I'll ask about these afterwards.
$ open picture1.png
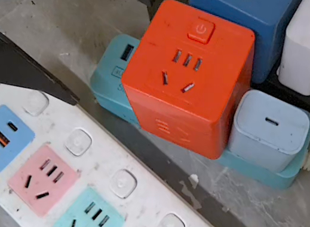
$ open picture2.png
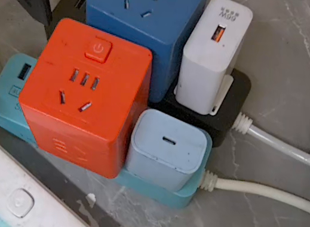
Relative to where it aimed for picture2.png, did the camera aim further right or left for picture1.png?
left
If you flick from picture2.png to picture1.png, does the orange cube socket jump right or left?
right
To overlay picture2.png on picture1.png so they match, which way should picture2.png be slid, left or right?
right
